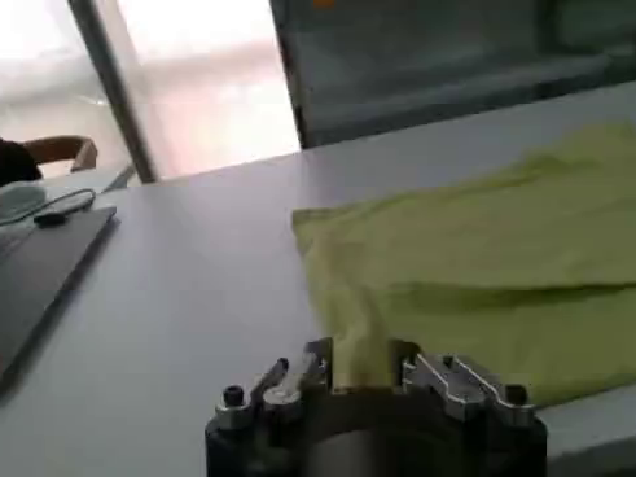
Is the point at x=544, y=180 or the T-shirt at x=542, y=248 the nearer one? The T-shirt at x=542, y=248
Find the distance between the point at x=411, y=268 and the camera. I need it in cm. 34.3 cm
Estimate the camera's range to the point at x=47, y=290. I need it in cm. 41.9 cm
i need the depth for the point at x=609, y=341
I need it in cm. 23.9 cm
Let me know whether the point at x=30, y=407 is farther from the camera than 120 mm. Yes
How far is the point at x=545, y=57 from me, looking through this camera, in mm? 1352 mm
